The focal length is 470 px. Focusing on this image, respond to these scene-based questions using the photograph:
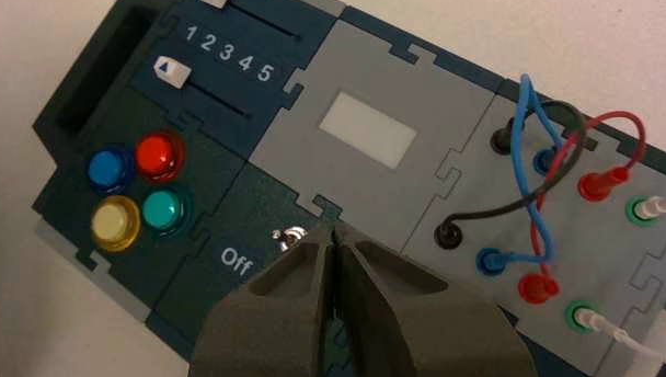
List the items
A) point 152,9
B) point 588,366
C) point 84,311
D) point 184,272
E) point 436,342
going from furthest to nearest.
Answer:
point 84,311, point 152,9, point 184,272, point 588,366, point 436,342

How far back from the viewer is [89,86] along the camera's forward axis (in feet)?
0.976

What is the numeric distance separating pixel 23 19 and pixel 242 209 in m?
0.345

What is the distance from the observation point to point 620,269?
223 millimetres

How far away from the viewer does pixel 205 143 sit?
0.269 metres

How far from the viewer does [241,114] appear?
26.9cm

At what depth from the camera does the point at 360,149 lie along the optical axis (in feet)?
0.834

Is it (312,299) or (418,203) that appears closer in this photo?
(312,299)

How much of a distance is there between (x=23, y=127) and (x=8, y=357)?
0.195 m

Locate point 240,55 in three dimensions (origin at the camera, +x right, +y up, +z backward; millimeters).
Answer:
(-56, 81, -275)

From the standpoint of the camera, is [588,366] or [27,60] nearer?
[588,366]

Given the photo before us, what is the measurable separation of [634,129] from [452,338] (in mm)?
300

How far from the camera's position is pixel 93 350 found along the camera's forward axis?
1.151ft

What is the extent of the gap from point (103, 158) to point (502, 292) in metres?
0.231

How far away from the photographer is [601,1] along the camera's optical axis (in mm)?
332

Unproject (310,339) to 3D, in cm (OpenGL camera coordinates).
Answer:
(-0.4, -2.4, -7.5)

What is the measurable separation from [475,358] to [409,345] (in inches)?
0.40

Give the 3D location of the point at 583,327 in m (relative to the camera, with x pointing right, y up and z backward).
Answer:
(0.113, -0.063, -0.222)

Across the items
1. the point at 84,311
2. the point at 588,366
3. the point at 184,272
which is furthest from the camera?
the point at 84,311

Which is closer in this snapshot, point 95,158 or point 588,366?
point 588,366

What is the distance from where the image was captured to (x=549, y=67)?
0.330m

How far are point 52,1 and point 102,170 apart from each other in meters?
0.260

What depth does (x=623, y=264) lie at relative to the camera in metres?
0.224
